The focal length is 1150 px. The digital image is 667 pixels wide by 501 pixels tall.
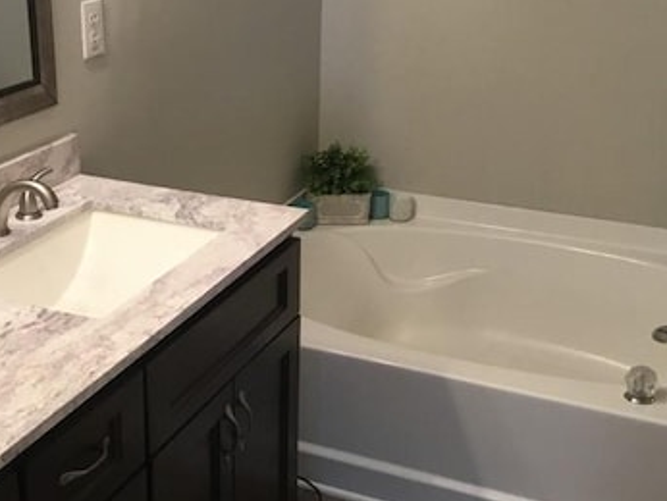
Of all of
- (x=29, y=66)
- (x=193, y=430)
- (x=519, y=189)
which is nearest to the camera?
(x=193, y=430)

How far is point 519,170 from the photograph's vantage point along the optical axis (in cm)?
326

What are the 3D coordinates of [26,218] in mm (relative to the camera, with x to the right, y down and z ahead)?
(-535, -55, 1976)

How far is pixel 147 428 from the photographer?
160 cm

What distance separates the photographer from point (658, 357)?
3.10 metres

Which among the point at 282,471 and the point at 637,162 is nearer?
the point at 282,471

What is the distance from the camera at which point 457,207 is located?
133 inches

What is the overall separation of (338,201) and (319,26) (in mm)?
506

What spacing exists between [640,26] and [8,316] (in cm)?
200

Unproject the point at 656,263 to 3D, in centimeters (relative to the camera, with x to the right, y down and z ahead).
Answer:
(85, 3, 310)

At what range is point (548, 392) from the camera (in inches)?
97.5

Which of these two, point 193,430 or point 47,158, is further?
point 47,158

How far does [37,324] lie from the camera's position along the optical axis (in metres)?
1.56

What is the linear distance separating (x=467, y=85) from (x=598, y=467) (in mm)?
1204

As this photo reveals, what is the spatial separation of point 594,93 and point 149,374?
1.89 meters

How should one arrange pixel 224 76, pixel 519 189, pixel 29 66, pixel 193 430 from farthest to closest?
pixel 519 189, pixel 224 76, pixel 29 66, pixel 193 430

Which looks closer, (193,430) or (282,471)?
(193,430)

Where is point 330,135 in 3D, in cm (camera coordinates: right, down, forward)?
(-1, -34, 344)

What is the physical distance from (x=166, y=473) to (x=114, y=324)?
0.86 ft

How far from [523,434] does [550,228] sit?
3.02 feet

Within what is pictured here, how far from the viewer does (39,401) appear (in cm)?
135

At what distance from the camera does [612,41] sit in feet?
9.98

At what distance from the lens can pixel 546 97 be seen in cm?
316
